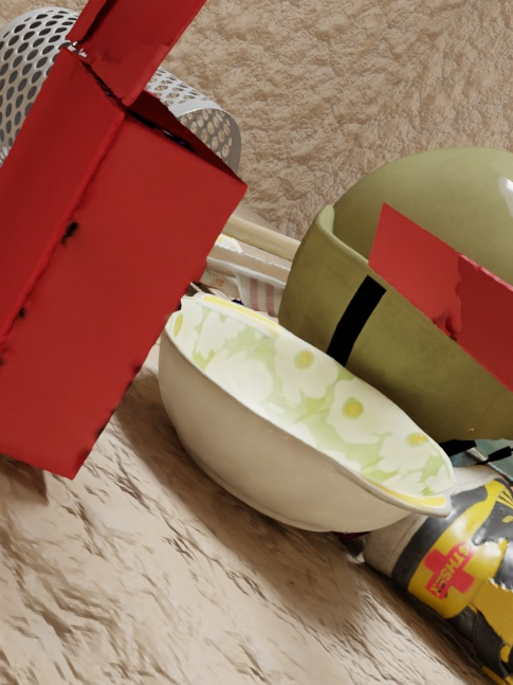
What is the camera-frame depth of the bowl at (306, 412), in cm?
54.4
